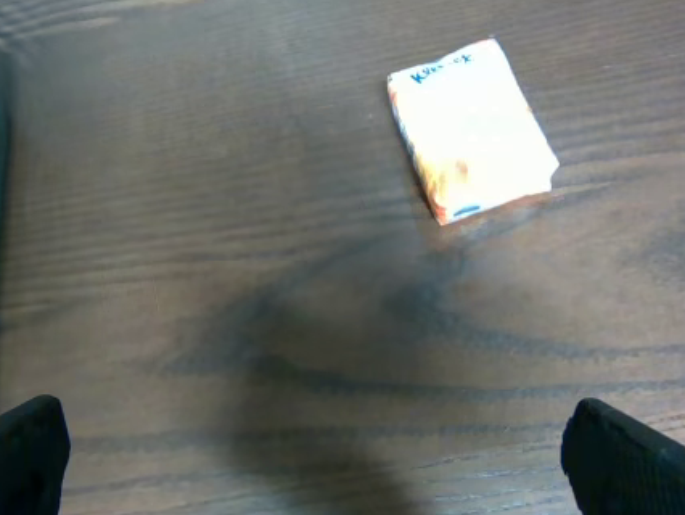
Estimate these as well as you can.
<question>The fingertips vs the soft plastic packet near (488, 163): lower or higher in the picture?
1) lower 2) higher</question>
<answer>1</answer>
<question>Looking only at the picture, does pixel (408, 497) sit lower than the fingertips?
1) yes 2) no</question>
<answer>1</answer>
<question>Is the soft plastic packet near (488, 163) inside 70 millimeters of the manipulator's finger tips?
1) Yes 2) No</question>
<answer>2</answer>
